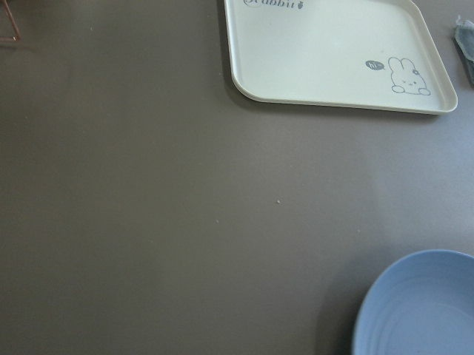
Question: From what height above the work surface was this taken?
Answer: 30.2 centimetres.

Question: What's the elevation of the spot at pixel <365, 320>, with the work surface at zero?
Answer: 2.1 centimetres.

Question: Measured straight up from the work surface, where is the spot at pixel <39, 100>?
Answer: 0.0 centimetres.

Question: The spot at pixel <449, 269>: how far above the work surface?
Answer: 1.6 centimetres.

